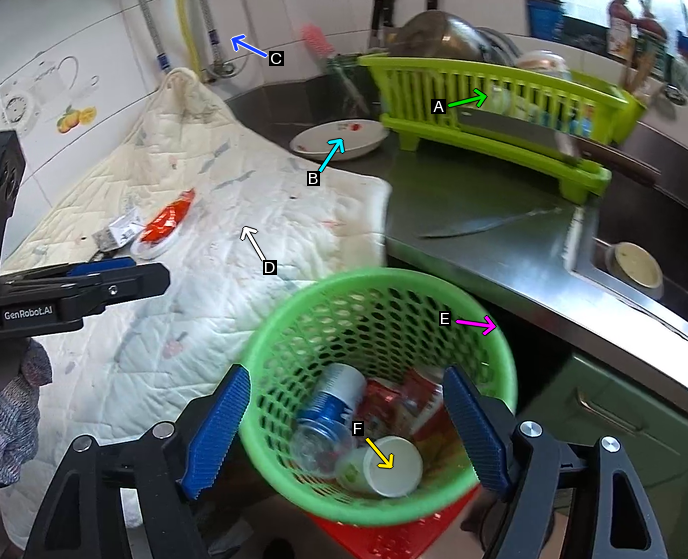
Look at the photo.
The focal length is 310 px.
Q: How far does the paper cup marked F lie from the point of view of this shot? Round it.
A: 28 cm
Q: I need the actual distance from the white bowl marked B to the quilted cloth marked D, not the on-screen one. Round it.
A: 30 cm
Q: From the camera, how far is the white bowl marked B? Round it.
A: 57 cm
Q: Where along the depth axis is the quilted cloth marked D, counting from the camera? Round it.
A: 40 cm
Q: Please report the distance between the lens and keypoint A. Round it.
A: 35 cm
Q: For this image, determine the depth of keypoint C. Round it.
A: 58 cm
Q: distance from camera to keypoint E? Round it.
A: 28 cm
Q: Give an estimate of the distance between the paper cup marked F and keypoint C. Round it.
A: 93 cm
